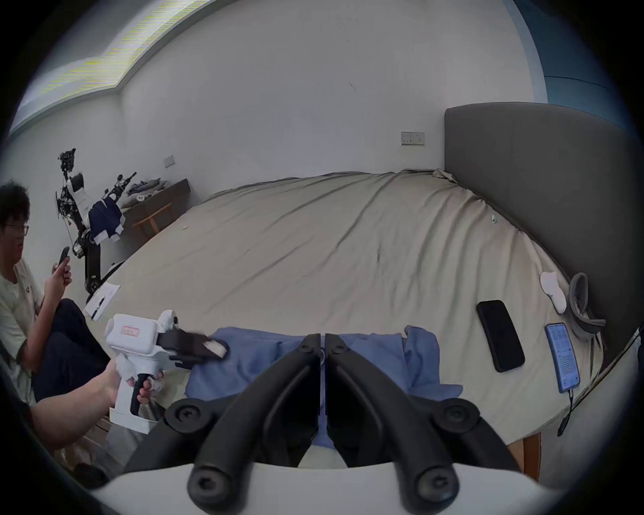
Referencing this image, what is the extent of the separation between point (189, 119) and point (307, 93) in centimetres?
108.2

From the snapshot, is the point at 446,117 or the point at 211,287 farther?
the point at 446,117

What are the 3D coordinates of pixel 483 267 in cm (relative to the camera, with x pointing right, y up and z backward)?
(40.5, -2.3, -36.5)

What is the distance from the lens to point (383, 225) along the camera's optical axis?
1.959 ft

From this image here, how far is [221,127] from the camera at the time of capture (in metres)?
1.185

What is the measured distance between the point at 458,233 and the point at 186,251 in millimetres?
998

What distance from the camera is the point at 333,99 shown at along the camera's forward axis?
1.009 metres

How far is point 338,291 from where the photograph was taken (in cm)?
39.2

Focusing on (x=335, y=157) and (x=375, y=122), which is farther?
(x=335, y=157)

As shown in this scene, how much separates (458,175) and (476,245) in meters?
0.818

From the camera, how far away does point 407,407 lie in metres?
0.046

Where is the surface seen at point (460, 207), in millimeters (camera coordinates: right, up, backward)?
(563, 206, -628)

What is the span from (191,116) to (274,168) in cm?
97.8

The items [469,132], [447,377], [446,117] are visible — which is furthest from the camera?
[446,117]

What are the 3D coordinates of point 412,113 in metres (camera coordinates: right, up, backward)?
(0.625, 1.001, -0.973)

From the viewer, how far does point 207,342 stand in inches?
9.85

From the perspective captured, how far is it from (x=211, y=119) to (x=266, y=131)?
0.543 m

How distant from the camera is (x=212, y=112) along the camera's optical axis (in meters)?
1.101

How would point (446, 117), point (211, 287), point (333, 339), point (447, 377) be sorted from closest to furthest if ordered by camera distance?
point (333, 339) → point (447, 377) → point (211, 287) → point (446, 117)

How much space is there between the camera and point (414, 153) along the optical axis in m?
1.149

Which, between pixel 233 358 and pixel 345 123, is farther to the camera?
pixel 345 123

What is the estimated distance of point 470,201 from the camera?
678mm

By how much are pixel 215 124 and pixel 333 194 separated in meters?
1.257
